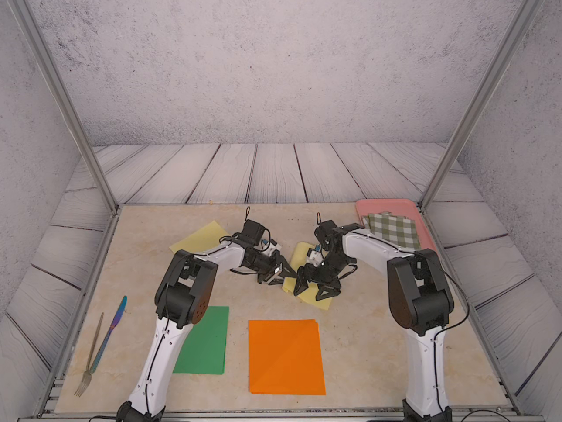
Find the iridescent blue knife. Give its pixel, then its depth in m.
(118, 316), 0.951 m
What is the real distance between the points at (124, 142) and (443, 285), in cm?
97.8
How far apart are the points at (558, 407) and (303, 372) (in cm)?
57.7
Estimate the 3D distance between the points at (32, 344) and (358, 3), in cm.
114.8
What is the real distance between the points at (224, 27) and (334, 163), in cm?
54.8
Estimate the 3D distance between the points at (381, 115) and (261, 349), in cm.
77.4
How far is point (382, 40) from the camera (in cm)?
84.9
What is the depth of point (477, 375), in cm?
84.1
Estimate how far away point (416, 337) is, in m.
0.590
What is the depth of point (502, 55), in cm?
85.1
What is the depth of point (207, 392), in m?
0.819
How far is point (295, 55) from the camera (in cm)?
87.7
